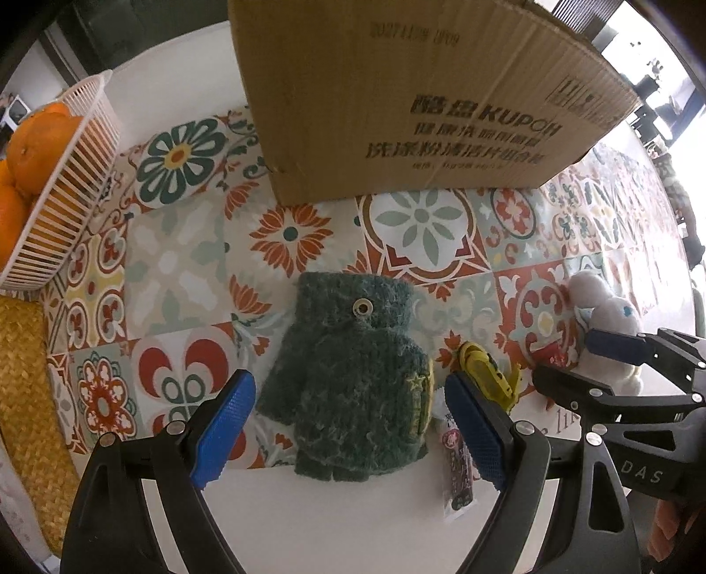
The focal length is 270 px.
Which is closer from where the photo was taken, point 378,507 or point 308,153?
point 308,153

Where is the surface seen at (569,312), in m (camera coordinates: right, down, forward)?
(0.197, 0.011, 0.185)

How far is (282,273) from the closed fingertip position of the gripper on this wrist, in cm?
7.6

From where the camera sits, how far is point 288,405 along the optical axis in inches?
5.39

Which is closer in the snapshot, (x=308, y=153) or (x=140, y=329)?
(x=308, y=153)

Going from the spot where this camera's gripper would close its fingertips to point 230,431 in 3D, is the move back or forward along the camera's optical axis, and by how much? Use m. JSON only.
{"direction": "back", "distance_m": 0.043}

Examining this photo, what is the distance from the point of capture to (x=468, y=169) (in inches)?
6.16

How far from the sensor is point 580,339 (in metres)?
0.183

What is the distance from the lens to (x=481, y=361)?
149 mm

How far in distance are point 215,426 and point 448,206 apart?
0.198 meters

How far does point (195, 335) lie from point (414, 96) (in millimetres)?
181

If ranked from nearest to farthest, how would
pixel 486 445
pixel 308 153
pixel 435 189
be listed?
pixel 486 445 < pixel 308 153 < pixel 435 189

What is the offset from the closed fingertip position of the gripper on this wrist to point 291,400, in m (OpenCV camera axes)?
(-0.031, 0.019, 0.006)

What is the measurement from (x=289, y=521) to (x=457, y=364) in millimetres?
164

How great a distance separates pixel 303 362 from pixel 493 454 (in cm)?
10.2

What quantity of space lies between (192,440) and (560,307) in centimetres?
26.4

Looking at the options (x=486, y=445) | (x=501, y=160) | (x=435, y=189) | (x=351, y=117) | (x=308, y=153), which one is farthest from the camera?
(x=435, y=189)

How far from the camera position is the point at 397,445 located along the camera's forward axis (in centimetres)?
12.3

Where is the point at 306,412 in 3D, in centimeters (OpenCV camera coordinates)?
(-2.2, 5.7, 12.9)

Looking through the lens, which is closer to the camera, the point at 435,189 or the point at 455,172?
the point at 455,172

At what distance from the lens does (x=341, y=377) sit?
0.423 feet

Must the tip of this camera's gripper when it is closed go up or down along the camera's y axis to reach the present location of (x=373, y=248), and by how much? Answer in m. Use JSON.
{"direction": "up", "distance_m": 0.069}

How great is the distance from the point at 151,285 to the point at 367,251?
157mm

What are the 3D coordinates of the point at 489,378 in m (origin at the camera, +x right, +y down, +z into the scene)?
(0.086, 0.048, 0.148)

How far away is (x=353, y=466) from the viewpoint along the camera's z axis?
120mm

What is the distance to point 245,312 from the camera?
16.2 cm

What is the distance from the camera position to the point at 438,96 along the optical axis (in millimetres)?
87
